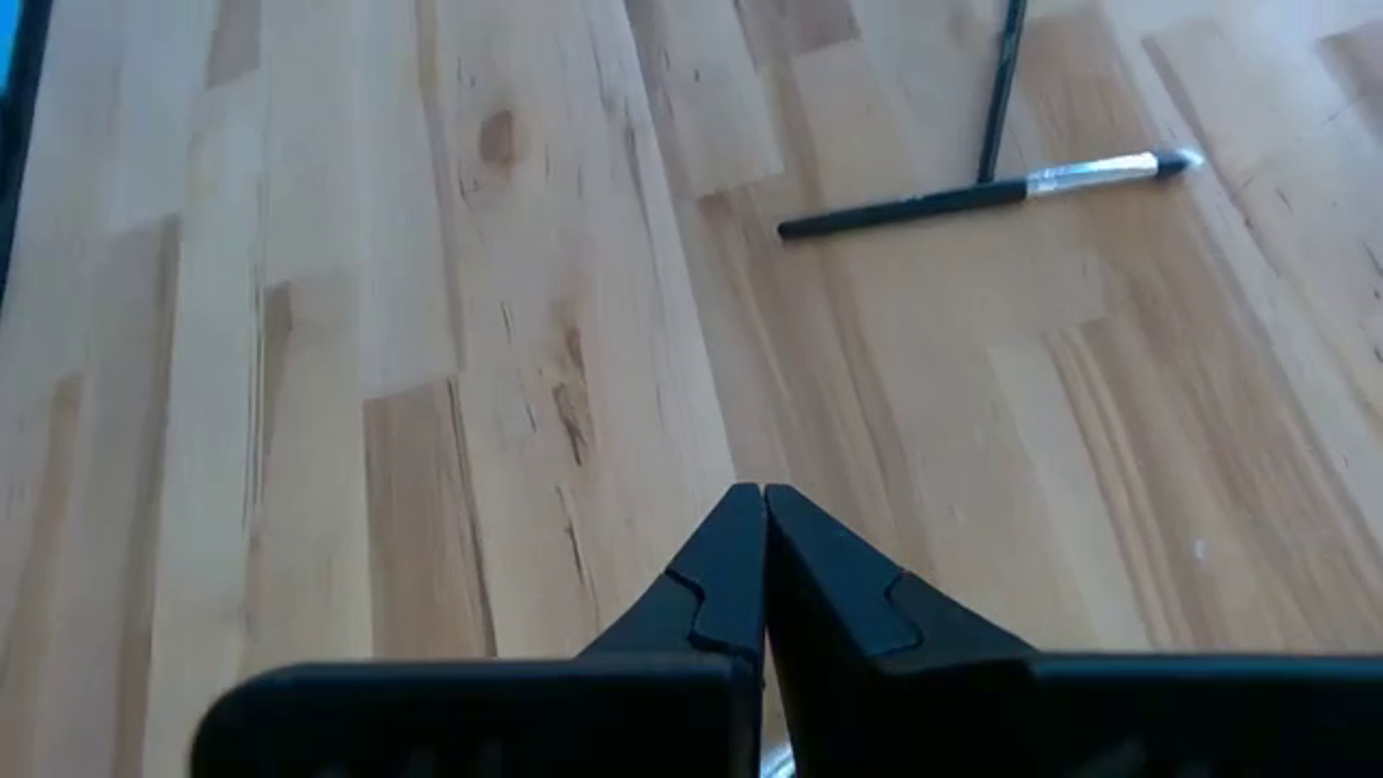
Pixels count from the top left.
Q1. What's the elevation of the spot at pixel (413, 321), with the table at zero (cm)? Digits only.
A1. 0.0

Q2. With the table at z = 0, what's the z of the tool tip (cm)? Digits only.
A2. 10.7

